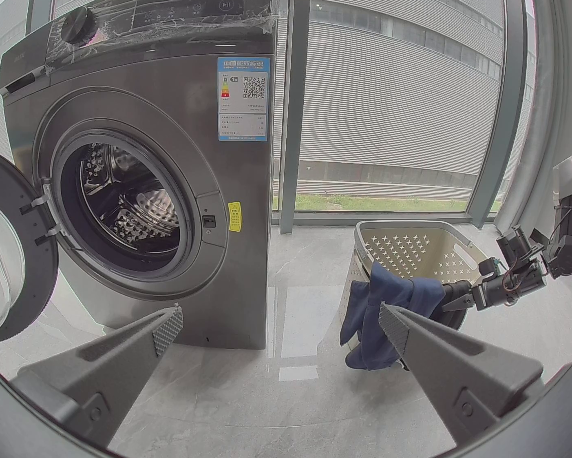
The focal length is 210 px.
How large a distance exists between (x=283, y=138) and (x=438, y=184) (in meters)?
1.142

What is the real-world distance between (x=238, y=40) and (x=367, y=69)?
98.1 centimetres

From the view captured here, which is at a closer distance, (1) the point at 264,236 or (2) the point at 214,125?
(2) the point at 214,125

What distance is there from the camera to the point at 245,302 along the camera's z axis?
0.462 metres

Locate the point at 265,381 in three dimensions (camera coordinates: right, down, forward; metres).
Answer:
(-0.053, 0.437, 0.536)

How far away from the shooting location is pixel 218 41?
0.625 feet

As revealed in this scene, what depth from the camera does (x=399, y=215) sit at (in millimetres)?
1314

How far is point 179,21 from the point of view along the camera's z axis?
6.42 inches

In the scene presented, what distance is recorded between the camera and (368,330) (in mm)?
443

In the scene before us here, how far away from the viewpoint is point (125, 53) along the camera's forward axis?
0.582ft

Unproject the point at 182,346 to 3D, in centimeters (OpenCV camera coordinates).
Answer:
(-32.1, 38.0, 58.8)

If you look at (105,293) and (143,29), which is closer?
(143,29)

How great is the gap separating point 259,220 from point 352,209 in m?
1.075

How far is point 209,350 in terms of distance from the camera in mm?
596

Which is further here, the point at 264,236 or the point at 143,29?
the point at 264,236

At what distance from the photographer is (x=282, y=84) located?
31.30 inches

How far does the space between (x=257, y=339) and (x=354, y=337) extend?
27.7cm
